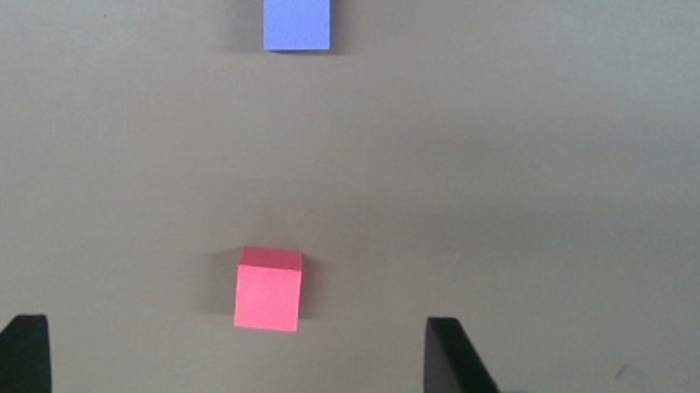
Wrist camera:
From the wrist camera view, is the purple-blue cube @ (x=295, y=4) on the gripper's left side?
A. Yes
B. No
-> B
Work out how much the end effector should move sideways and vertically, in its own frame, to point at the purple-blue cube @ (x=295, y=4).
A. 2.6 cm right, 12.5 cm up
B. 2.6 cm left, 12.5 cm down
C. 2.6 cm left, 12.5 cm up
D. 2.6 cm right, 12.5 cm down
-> A
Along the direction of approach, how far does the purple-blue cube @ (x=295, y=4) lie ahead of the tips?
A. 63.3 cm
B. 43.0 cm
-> B
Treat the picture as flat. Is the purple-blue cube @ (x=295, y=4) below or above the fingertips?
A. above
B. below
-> A
